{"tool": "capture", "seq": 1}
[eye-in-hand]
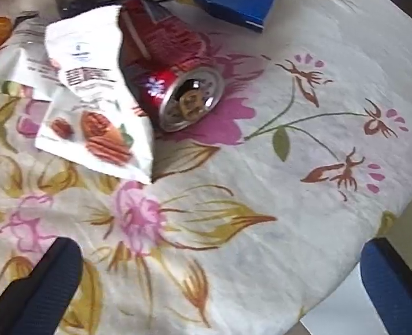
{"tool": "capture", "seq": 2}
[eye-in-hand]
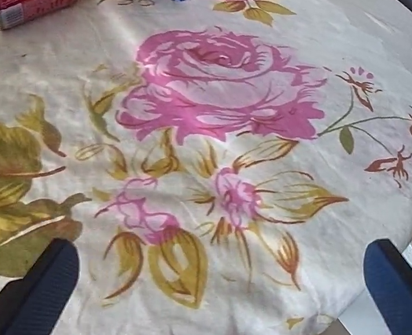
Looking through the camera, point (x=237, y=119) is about 25.8 cm away.
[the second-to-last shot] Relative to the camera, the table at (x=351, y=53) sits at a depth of 29.6 cm.
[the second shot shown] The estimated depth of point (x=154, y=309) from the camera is 18.8 cm.
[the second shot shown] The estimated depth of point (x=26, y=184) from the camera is 21.3 cm.
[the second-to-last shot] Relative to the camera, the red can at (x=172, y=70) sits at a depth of 18.9 cm.
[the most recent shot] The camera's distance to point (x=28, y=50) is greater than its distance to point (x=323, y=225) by 4.7 cm.
